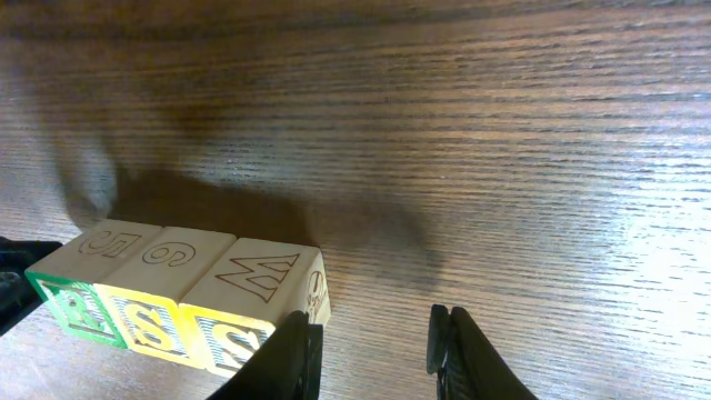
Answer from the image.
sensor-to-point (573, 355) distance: 10.3 cm
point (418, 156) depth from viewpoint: 8.8 cm
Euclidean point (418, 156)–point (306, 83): 3.2 cm
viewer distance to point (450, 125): 8.2 cm
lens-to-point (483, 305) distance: 10.4 cm
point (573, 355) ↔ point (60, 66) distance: 17.4 cm
